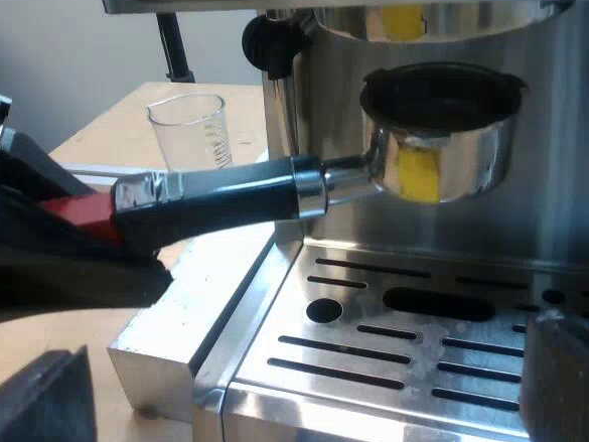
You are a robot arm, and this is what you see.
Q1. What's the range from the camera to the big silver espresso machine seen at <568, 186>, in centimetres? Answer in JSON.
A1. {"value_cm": 30}

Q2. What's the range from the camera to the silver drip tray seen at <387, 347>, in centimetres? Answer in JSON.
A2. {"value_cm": 29}

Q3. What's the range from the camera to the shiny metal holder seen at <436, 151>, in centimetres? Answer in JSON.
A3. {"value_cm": 22}

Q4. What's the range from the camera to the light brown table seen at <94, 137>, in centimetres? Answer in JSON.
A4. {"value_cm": 69}

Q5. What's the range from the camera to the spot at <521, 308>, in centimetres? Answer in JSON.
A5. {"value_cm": 31}

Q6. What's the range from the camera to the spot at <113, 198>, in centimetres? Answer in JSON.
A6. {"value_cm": 24}

